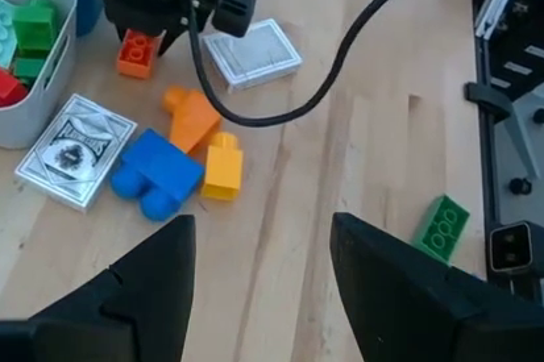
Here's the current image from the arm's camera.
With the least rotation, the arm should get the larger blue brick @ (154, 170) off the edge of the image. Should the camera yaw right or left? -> right
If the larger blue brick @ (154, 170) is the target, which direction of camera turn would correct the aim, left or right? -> left
